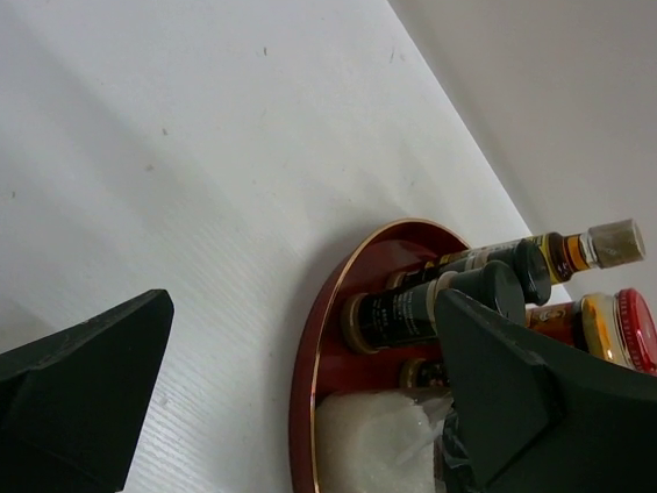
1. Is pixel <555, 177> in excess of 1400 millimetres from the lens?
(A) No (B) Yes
A
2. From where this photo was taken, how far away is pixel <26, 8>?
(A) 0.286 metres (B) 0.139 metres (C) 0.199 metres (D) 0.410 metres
C
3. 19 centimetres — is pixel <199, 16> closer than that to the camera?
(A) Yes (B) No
B
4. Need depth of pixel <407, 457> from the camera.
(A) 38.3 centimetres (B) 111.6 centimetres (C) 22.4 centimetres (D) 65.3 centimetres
C
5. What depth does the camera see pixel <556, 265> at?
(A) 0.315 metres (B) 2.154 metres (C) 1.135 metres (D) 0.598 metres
A
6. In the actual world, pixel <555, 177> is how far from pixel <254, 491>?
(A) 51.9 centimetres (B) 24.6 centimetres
A
